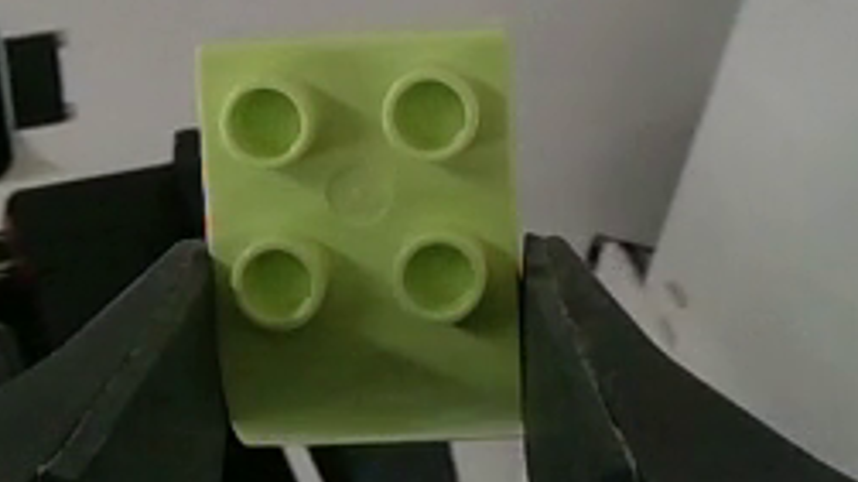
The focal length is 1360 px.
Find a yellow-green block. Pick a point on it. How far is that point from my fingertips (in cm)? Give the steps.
Where the fingertips would meet: at (379, 263), depth ≈ 14.9 cm
Yellow-green block: at (364, 213), depth ≈ 13.5 cm
Forward = object depth − fingertip depth = 13.5 − 14.9 = -1.4 cm
Right of the fingertips ≈ -0.1 cm
Down from the fingertips ≈ -0.7 cm
Distance = √(forward² + right² + down²) = √((-1.4)² + (-0.1)² + (-0.7)²) = 1.6 cm
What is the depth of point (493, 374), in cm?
13.5
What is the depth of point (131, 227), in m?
0.30
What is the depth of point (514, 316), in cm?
13.4
